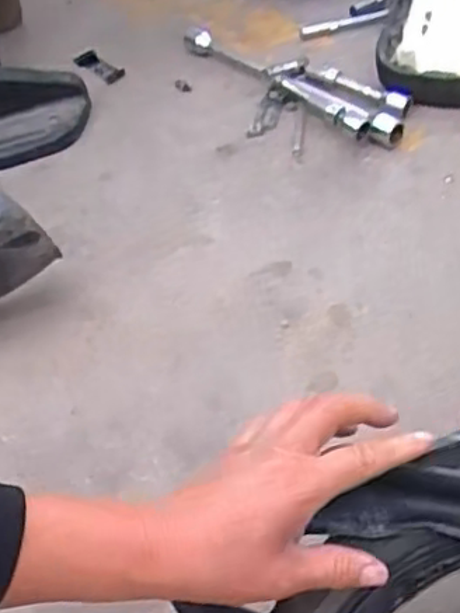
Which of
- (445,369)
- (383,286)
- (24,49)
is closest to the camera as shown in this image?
(445,369)

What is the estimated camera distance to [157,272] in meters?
0.81

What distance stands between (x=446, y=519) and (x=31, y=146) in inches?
28.77

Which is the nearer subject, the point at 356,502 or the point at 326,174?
the point at 356,502

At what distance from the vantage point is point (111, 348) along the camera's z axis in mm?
746

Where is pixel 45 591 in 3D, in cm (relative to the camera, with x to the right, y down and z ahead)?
(-8.4, 12.9, 35.2)

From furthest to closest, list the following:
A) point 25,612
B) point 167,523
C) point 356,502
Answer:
point 25,612
point 356,502
point 167,523

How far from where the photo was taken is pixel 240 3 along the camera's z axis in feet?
3.88

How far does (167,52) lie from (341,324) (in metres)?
0.52

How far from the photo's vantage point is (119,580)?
35.6 centimetres

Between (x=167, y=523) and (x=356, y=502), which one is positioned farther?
(x=356, y=502)

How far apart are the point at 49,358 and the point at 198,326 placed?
0.14 m

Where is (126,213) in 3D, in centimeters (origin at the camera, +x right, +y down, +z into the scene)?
(-11.1, -9.7, 88.6)

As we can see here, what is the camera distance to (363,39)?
1087 millimetres

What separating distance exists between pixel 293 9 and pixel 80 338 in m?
0.63

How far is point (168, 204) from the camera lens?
885 millimetres

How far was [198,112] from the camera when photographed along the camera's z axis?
3.310 ft

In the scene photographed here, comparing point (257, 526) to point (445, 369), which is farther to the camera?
point (445, 369)

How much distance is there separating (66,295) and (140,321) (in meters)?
0.08

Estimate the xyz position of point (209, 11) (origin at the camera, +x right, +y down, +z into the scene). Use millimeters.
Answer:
(-26, -396, 1151)

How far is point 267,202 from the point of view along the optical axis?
34.76 inches

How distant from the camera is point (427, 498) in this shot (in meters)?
0.42

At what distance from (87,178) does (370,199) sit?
0.32 meters
